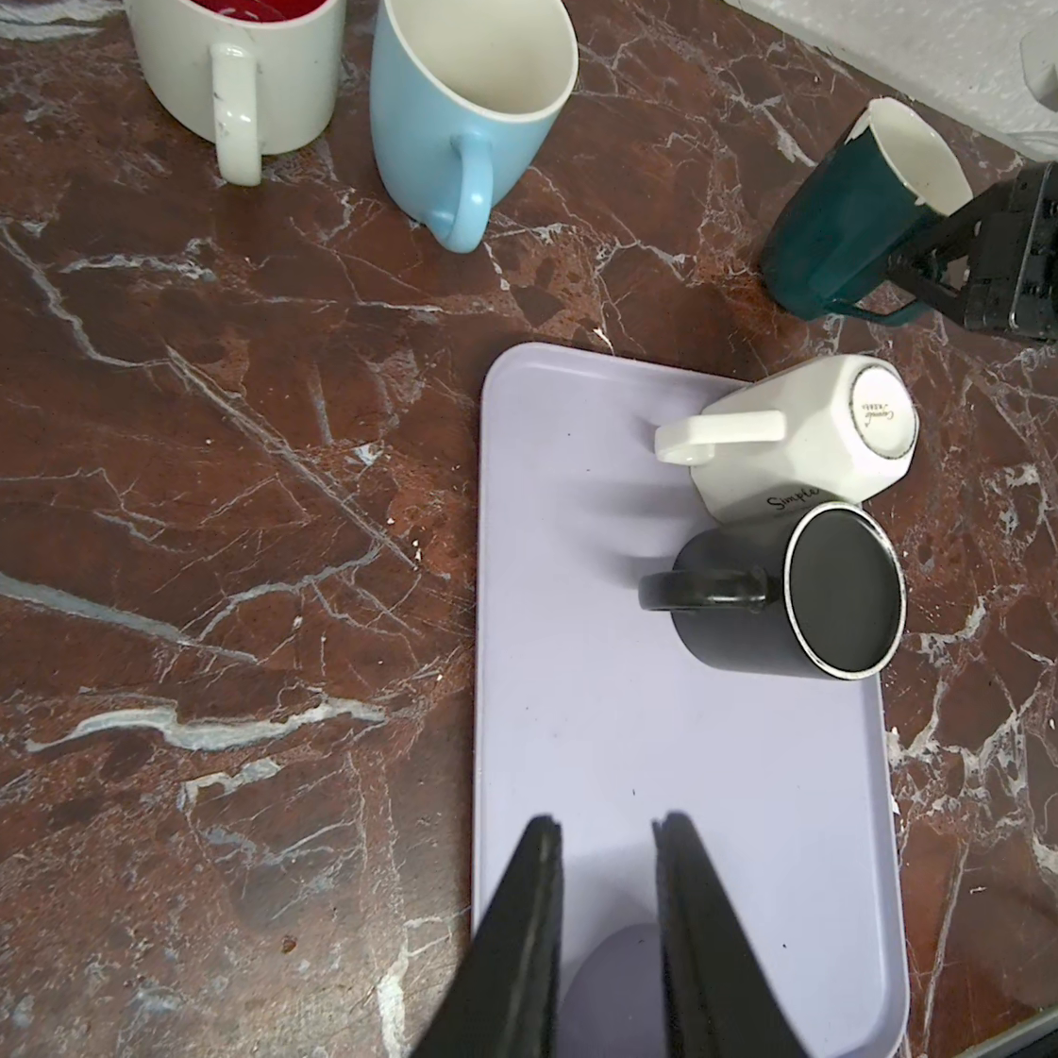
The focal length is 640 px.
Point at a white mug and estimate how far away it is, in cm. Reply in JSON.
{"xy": [812, 434], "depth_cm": 31.3}
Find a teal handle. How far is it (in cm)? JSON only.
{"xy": [472, 147], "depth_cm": 25.9}
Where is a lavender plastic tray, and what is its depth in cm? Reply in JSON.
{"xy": [616, 733], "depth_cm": 34.1}
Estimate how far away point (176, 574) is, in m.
0.267
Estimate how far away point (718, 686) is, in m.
0.375
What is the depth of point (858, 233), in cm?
37.4
